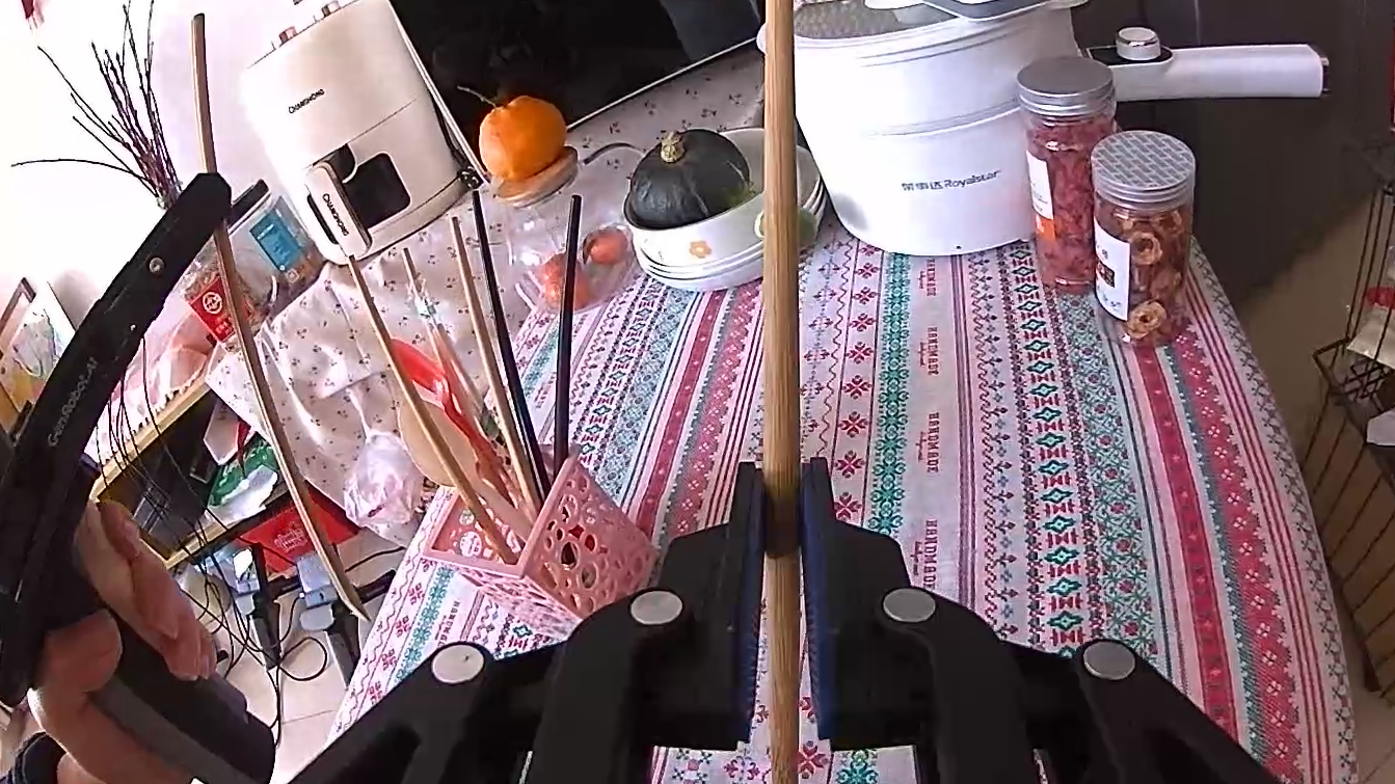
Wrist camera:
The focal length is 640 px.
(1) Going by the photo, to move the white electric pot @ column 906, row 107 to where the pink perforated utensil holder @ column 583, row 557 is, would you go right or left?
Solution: left
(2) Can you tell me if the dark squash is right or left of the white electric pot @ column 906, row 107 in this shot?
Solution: left
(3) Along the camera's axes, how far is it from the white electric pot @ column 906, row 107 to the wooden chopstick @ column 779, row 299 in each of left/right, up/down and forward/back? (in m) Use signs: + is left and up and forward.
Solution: [0.076, -0.127, -0.229]
